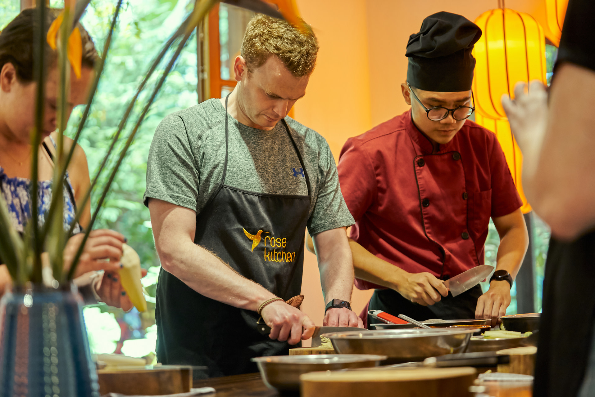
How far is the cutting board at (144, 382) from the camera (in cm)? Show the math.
Endpoints: (98, 384), (192, 378)
Actual span ≈ 17.3 cm
Span in pixels = sqrt((192 - 98)^2 + (384 - 378)^2) = 94 px
Focal length ≈ 1160 px
Distance = focal length * actual span / span in pixels = 1160 * 17.3 / 94 = 213.5 cm
